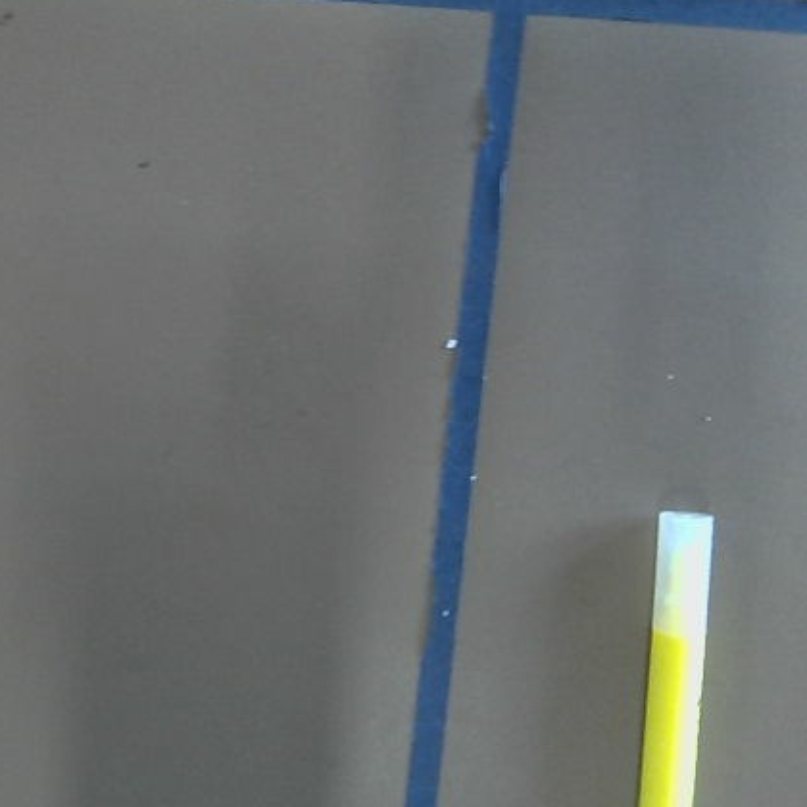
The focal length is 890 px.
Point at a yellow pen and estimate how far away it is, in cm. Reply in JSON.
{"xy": [686, 533], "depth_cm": 27.8}
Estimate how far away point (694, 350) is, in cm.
27.7
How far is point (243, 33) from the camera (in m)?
0.281
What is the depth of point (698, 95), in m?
0.273
